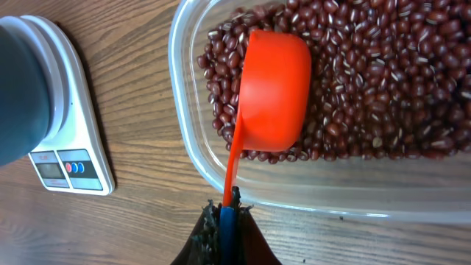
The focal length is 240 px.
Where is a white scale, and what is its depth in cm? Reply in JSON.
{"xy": [68, 157], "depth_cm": 29.4}
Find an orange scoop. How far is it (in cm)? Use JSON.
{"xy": [274, 93], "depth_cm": 10.9}
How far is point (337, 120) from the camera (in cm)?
13.7
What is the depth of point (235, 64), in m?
0.133
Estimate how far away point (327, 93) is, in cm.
13.9
